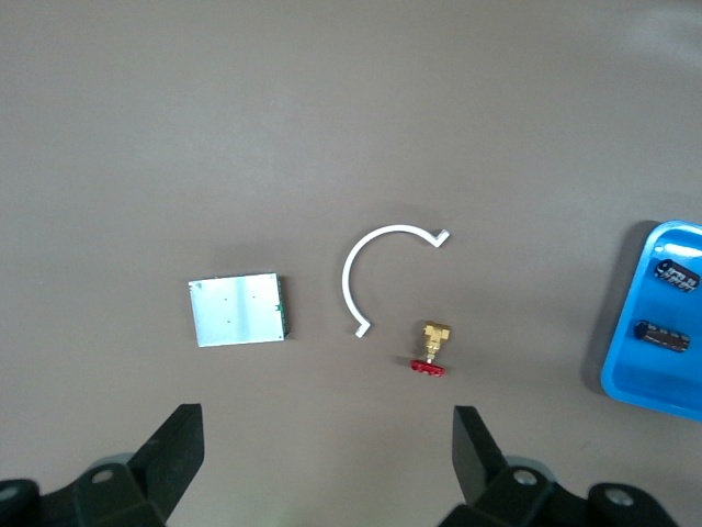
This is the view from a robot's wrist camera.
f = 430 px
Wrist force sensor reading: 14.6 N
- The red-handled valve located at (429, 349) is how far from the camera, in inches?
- About 24.2 in.
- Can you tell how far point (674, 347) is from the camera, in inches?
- It's about 23.5 in away.
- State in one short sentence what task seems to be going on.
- The robot seems to be sorting or picking up small parts, perhaps to put them in a tray.
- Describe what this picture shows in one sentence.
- A robot's black gripper fingers are above a grey surface holding a flat silvery rectangular object, a curved white piece, a small brass fitting with a red handle, and a blue tray with two dark cylindrical objects in it.
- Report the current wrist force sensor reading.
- The wrist force sensor reads 14.6 N.
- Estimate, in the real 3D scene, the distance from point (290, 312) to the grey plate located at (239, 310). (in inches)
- About 3.0 in.
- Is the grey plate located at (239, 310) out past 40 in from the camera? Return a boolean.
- False
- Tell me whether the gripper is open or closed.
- Open, with its fingers apart
